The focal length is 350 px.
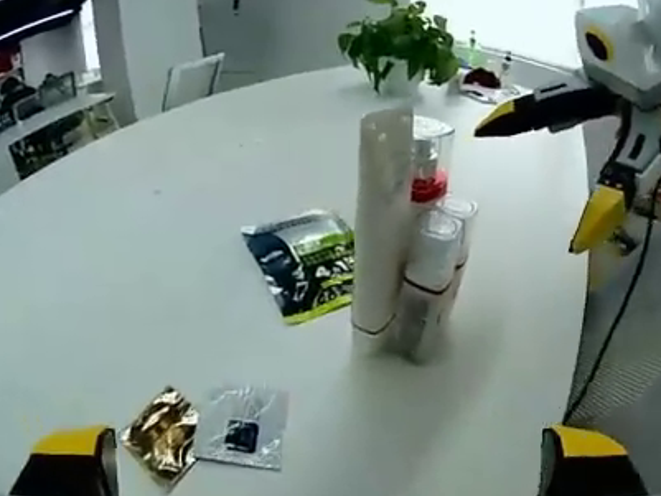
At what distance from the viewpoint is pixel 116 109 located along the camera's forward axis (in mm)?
2368

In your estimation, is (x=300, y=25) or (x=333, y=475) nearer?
(x=333, y=475)

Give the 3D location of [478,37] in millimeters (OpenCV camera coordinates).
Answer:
(1015, -1485, 1938)

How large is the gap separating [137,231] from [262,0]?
307.2 cm

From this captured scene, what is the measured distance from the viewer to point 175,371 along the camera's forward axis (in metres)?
0.251

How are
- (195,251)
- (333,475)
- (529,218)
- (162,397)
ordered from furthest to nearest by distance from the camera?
(529,218)
(195,251)
(162,397)
(333,475)

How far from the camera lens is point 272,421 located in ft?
0.720

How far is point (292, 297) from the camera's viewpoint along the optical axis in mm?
317

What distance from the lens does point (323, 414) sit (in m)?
0.224

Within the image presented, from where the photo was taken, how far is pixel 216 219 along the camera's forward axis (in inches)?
16.98

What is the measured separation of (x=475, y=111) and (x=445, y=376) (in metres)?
0.903

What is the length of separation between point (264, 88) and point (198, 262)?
99.6 cm

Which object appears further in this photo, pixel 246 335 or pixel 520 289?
pixel 520 289

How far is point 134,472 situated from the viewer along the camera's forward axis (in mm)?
178

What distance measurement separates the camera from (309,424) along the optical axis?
0.218m

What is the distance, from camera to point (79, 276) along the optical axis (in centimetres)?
34.8

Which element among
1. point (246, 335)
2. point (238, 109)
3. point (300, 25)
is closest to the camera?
point (246, 335)

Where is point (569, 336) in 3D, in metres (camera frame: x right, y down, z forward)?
(0.228, 0.080, 0.267)

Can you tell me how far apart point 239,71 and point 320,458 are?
3551mm

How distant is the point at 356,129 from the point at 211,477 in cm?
67.5

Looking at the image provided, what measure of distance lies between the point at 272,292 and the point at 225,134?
527 mm

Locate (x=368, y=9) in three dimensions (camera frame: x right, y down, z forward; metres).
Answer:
(0.283, -1.829, 2.192)

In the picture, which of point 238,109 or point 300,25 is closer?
point 238,109
